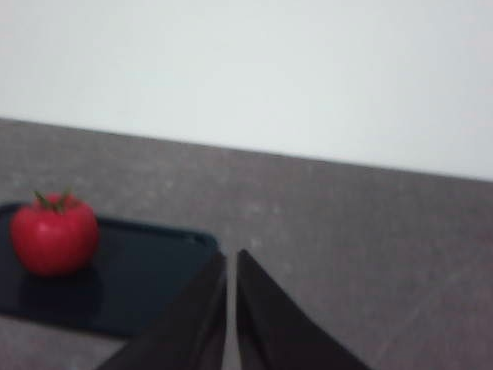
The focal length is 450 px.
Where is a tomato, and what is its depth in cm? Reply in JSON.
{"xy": [53, 231], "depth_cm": 39.5}
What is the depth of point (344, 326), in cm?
39.8
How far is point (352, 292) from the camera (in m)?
0.441
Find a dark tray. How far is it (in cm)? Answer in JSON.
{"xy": [144, 263], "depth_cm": 45.7}
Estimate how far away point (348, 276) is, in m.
0.464
